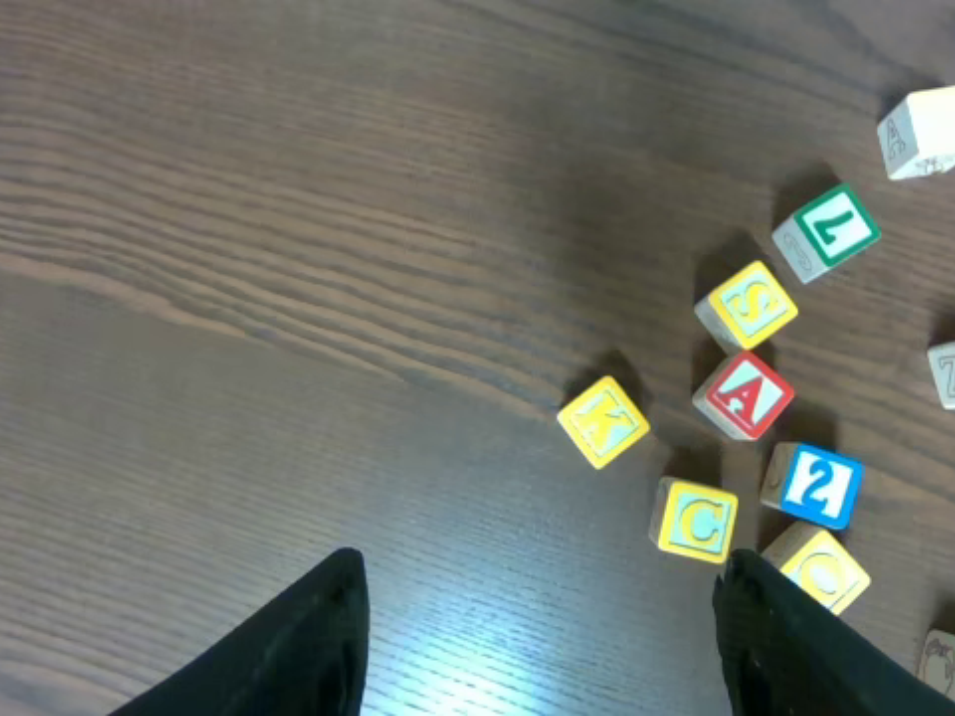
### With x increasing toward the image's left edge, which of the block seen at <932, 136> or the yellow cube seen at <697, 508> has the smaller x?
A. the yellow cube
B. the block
B. the block

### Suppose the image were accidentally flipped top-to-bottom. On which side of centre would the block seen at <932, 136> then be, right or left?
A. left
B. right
B. right

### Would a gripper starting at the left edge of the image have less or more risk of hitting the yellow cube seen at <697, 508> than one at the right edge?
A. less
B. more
A. less

